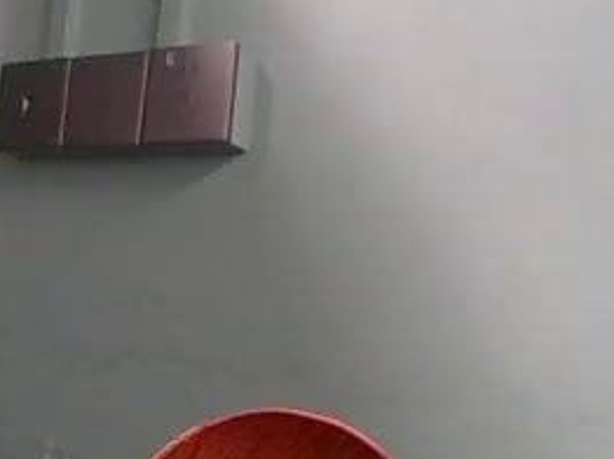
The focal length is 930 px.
For the spot at pixel x=458, y=357 and the spot at pixel x=71, y=427, whose distance to the camera is larger?
=> Probably the spot at pixel x=71, y=427.
For the spot at pixel x=605, y=406 and the spot at pixel x=333, y=195, whose distance to the camera is larger?
=> Probably the spot at pixel x=333, y=195.
More than 52cm between the camera and the spot at pixel x=380, y=415?
=> Yes
From where this photo was taken, how far away is the spot at pixel x=172, y=62? (in cm)
=> Roughly 79.1cm from the viewpoint.
Say the depth of the spot at pixel x=558, y=118. (in cm)
=> Approximately 70.0cm.
Roughly how far is the spot at pixel x=458, y=357 from the spot at pixel x=71, y=427 in the actual scene? (in cm)
=> Straight line: 36.1cm.
